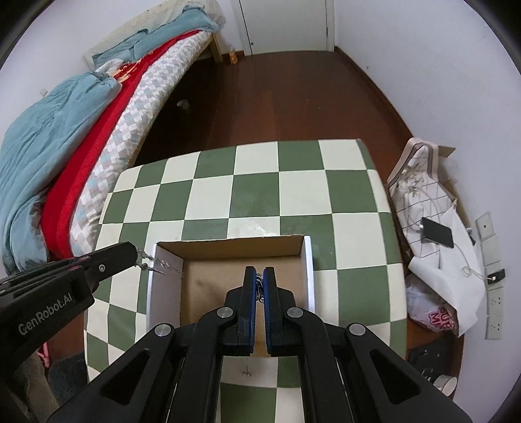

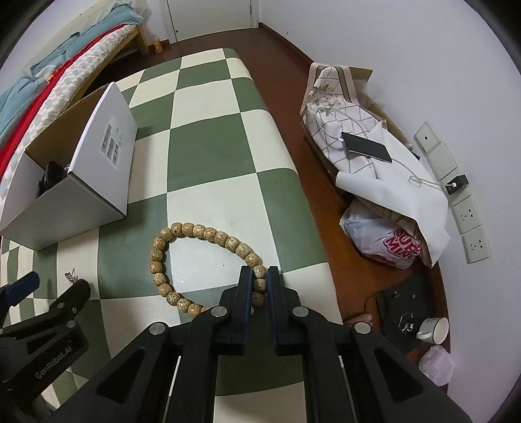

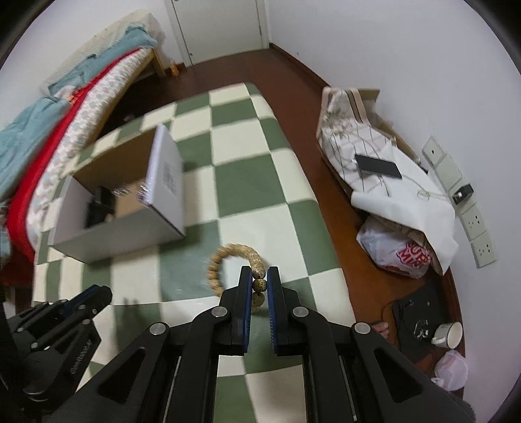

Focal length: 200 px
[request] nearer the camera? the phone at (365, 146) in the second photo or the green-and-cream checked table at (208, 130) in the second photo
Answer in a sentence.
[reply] Comparing how far the phone at (365, 146) in the second photo and the green-and-cream checked table at (208, 130) in the second photo are from the camera, the nearer is the green-and-cream checked table.
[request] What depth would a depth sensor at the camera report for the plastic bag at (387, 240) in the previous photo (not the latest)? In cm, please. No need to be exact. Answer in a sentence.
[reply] The plastic bag at (387, 240) in the previous photo (not the latest) lies at roughly 43 centimeters from the camera.
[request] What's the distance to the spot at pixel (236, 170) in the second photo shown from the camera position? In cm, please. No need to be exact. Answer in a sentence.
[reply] The distance from the camera to the spot at pixel (236, 170) in the second photo shown comes out to 16 centimeters.
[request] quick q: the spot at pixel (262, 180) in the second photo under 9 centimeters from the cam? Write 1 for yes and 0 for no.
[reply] 0
